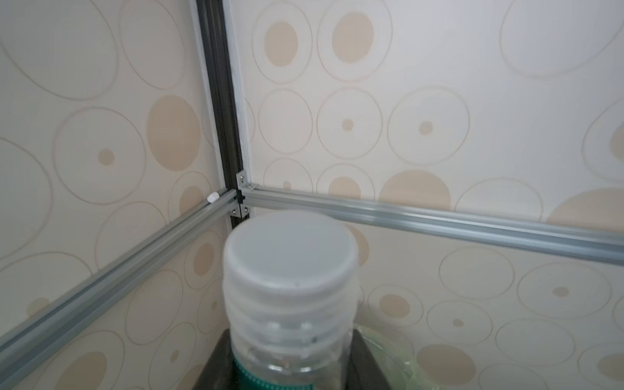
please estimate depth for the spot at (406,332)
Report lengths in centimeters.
55.3cm.
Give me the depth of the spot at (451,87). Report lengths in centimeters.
35.9cm.
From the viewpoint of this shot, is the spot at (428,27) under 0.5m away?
Yes.
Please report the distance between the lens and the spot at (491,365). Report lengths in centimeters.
52.1cm.
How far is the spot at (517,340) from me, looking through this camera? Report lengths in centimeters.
48.3cm.
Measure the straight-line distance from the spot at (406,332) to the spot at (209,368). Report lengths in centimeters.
57.7cm.
